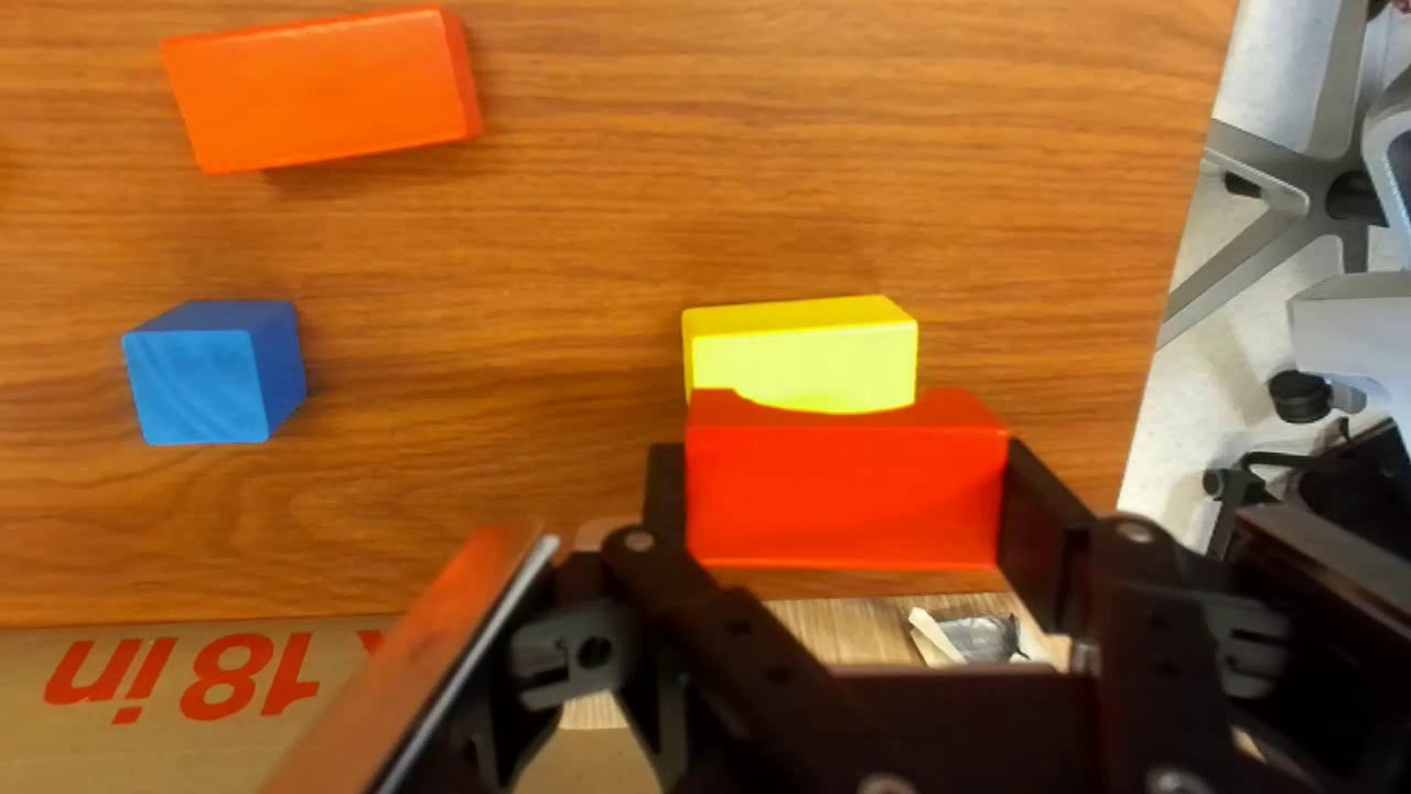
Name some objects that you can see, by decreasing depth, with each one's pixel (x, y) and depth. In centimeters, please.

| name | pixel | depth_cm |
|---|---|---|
| cardboard box | [207, 708] | 25.3 |
| yellow block | [849, 354] | 21.4 |
| blue cube | [200, 372] | 19.5 |
| orange block | [268, 97] | 17.6 |
| orange block | [916, 486] | 15.7 |

